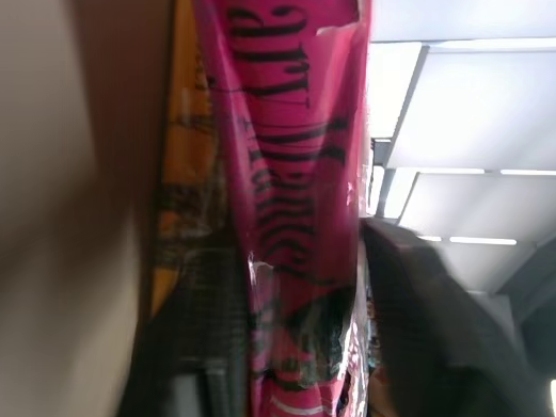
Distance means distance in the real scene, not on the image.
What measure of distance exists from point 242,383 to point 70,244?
0.042 meters

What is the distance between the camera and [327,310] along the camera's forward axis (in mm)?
85

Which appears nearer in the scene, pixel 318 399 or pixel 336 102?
pixel 336 102

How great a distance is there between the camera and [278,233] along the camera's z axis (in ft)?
0.260

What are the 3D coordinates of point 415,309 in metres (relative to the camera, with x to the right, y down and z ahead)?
(0.023, 0.017, 0.070)

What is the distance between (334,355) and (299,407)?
1.5cm

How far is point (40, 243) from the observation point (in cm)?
7.1

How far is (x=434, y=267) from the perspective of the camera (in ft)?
0.251

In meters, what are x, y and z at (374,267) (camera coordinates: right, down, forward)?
(0.019, 0.012, 0.086)

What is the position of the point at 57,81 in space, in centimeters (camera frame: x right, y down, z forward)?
(-3.9, -2.2, 7.2)

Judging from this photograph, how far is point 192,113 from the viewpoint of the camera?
0.303 feet

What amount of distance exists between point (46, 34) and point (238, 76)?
34 millimetres

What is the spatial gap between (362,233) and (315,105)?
0.033 meters

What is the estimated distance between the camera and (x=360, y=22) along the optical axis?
0.214 ft

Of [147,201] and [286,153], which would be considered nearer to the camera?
[286,153]

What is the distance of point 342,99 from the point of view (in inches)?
2.72

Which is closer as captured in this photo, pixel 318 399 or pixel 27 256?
pixel 27 256

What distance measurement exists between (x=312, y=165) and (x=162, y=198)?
1.59 inches

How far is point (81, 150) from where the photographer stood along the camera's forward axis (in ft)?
0.260

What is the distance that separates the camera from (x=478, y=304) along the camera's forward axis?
0.223 ft
